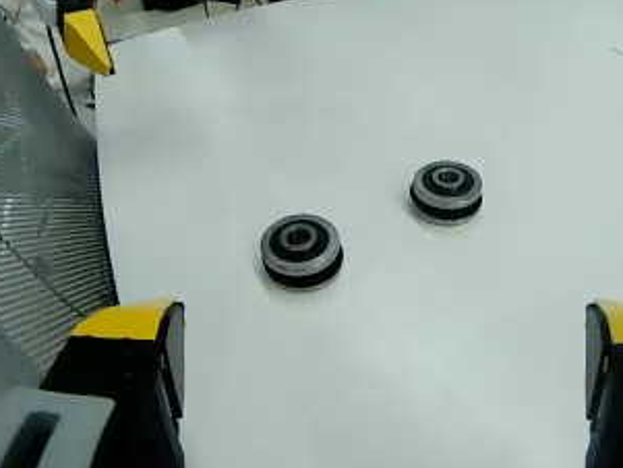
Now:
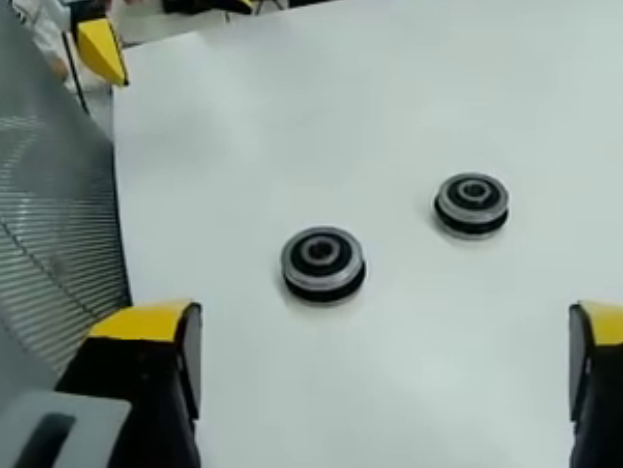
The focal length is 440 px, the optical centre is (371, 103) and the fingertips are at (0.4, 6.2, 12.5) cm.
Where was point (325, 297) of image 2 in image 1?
[303, 282]
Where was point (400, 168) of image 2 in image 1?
[377, 158]
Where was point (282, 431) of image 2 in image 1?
[264, 417]
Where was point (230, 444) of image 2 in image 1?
[214, 437]
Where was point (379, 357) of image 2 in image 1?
[360, 342]
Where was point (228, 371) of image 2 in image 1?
[210, 358]
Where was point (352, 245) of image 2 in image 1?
[330, 231]
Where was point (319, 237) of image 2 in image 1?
[297, 224]
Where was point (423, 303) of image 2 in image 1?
[400, 287]
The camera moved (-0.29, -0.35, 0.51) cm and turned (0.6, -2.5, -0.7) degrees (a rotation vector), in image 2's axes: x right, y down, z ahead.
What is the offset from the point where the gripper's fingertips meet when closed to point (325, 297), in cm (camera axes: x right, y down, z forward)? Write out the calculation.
Same point in image 1: (303, 282)
Lens distortion: too large to triangulate
Depth by eye ≈ 19.8 cm
Right of the camera ≈ -2.2 cm
Down from the camera ≈ 9.4 cm
Offset = (right, down, depth) − fingertips = (-2.2, 9.4, 19.8) − (0.4, 6.2, 12.5) = (-2.6, 3.2, 7.3) cm
Would the fingertips close on that exact spot? no
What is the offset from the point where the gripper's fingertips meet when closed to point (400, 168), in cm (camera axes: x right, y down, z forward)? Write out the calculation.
Same point in image 1: (377, 158)
Lens distortion: small
Corrected for the turn = (377, 158) rotated by (-0.6, 2.5, 0.7) degrees = (396, 163)
Shift in y = 163 − 168 = -5 px, too small to triangulate
Depth by eye ≈ 30.8 cm
Right of the camera = (x − centre x) × depth ÷ focal length = (400 − 371) × 30.8 ÷ 440 = 2.0 cm
Down from the camera = (y − centre y) × depth ÷ focal length = (168 − 103) × 30.8 ÷ 440 = 4.5 cm
Offset = (right, down, depth) − fingertips = (2.0, 4.5, 30.8) − (0.4, 6.2, 12.5) = (1.6, -1.7, 18.3) cm
Would the fingertips close on that exact spot? no
